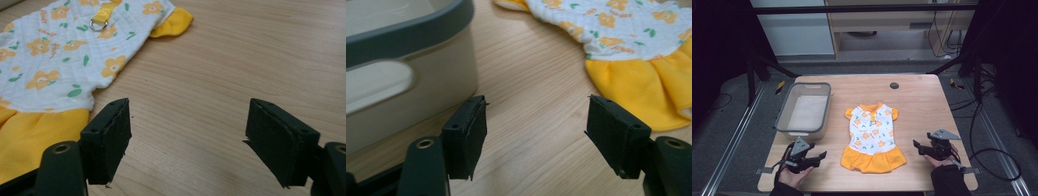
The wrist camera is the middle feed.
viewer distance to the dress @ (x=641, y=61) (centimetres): 19
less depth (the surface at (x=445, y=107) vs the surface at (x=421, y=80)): surface at (x=421, y=80)
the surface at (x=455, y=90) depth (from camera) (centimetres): 14
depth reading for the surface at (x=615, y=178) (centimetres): 13
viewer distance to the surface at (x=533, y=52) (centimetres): 20
